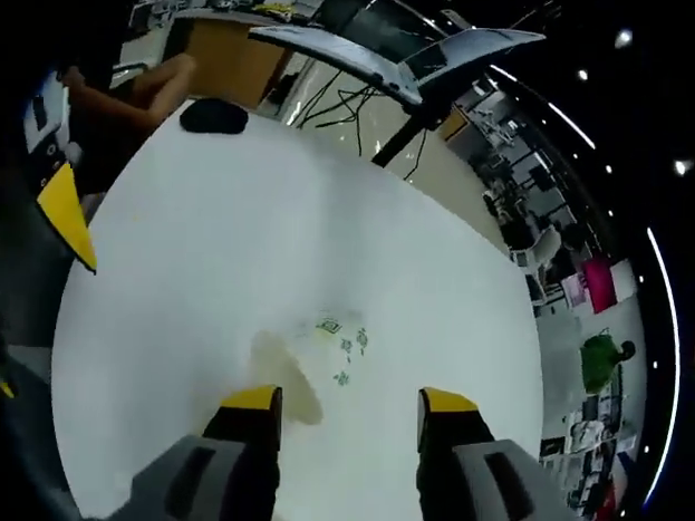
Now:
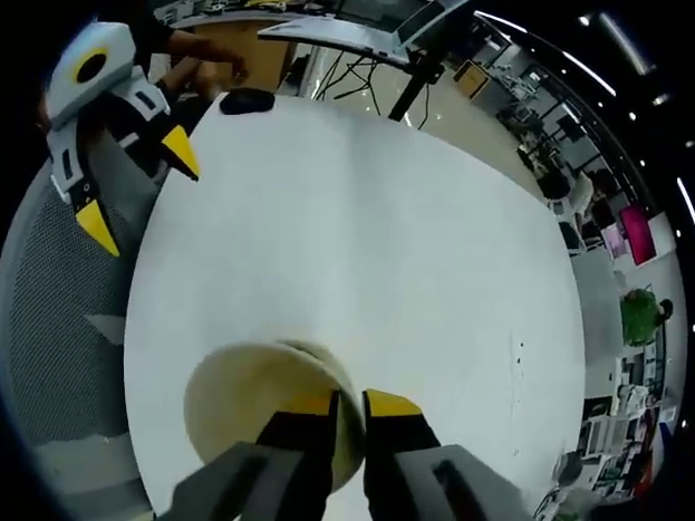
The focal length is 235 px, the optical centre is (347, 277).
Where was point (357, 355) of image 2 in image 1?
[324, 474]
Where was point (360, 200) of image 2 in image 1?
[335, 281]
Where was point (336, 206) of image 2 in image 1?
[304, 291]
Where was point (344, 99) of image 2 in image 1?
[325, 129]
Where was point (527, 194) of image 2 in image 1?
[498, 252]
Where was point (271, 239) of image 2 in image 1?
[216, 337]
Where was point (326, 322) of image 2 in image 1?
[288, 446]
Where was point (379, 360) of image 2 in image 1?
[348, 476]
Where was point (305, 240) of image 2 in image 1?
[261, 341]
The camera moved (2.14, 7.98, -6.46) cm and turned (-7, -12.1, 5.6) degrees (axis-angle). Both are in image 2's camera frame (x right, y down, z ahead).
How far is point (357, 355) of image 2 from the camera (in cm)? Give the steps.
Same point in image 1: (324, 474)
Lens distortion: too large to triangulate
Depth ~ 24.9 cm
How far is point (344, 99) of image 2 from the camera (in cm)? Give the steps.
Same point in image 1: (325, 129)
Lens distortion: too large to triangulate
Depth ~ 152.2 cm
